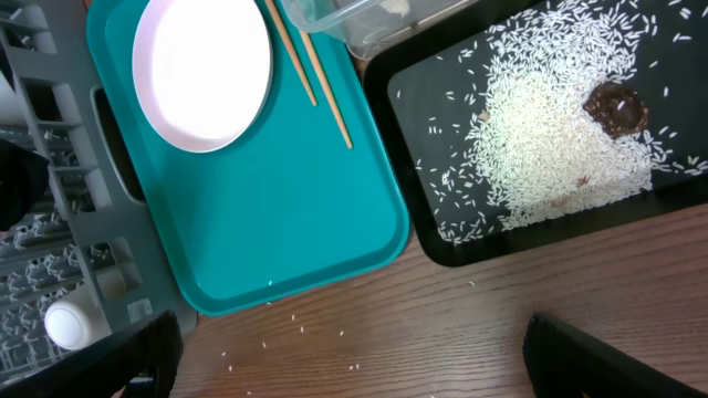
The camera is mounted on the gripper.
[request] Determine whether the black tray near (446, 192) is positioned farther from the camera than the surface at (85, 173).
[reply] no
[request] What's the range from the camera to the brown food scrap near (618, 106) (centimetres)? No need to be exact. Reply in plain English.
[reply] Close to 27 cm.
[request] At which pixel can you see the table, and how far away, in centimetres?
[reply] (476, 322), 33 cm
